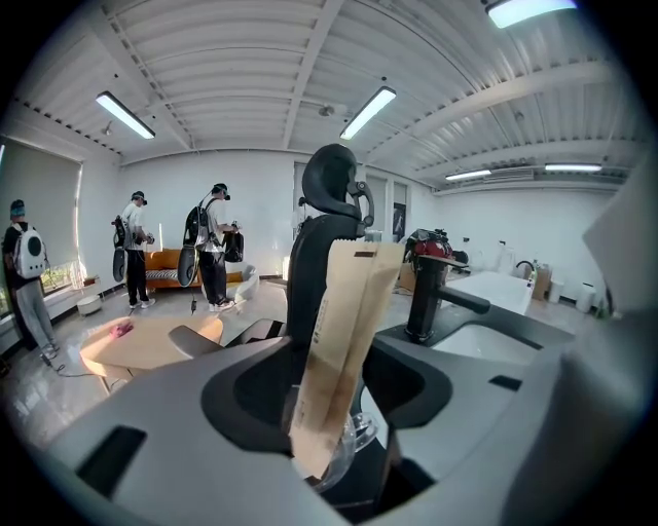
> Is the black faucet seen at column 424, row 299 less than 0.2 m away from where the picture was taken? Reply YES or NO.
NO.
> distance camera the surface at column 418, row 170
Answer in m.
3.57 m.
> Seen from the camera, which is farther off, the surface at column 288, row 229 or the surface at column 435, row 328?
The surface at column 288, row 229.
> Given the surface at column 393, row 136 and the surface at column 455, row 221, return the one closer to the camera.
The surface at column 393, row 136.
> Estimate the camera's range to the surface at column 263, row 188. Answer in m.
2.82 m.
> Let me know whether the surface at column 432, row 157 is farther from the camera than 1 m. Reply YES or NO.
YES.
